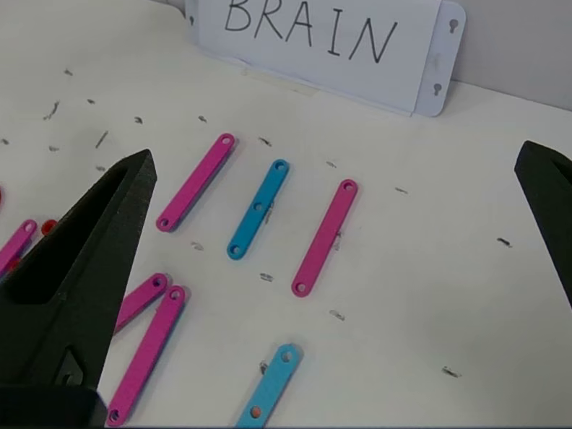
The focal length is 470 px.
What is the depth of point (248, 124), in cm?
54.9
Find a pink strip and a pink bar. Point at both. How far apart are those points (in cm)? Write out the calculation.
Pink strip: at (313, 261), depth ~ 44.5 cm
Pink bar: at (178, 207), depth ~ 49.5 cm
Offset in the image plane ~ 14.8 cm
Depth offset = 49.5 - 44.5 = 5.0 cm
Straight-line distance = sqrt(offset in the image plane**2 + depth offset**2) = sqrt(14.8**2 + 5.0**2) = 15.6 cm
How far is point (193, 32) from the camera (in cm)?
61.6
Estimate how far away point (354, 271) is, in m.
0.440
